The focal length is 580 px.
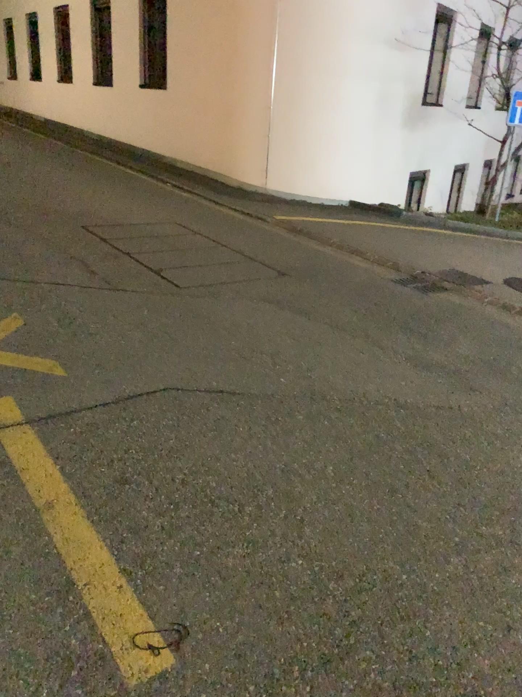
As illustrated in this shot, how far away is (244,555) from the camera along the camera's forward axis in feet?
6.93

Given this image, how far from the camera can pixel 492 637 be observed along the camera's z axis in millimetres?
1895

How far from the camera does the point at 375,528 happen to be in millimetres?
2314

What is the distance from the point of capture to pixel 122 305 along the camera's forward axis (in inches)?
169

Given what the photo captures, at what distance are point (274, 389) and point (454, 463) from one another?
1053mm

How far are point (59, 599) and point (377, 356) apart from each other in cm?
264

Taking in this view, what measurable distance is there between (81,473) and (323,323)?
240 cm

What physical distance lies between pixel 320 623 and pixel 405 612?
0.99ft

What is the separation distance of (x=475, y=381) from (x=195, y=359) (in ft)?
5.91

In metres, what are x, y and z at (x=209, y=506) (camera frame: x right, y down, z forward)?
(-0.21, 0.67, 2.35)

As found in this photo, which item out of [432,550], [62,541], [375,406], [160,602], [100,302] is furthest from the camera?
[100,302]

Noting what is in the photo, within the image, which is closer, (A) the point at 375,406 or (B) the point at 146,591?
(B) the point at 146,591

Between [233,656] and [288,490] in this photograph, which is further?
[288,490]

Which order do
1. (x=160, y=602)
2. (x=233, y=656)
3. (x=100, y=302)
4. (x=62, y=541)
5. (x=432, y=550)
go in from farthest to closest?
(x=100, y=302) > (x=432, y=550) > (x=62, y=541) > (x=160, y=602) > (x=233, y=656)

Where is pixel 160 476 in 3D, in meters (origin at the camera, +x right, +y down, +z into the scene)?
(-0.43, 0.59, 2.49)

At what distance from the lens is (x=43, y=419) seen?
9.25 ft

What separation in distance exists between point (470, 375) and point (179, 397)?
1934 millimetres

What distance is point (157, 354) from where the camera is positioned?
142 inches

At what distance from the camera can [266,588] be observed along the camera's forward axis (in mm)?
1983

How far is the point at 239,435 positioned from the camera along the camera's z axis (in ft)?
9.34

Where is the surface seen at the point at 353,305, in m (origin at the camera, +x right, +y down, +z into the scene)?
(0.79, -0.30, 4.88)

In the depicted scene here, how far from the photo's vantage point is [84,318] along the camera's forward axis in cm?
398

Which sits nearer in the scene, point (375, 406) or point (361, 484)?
point (361, 484)
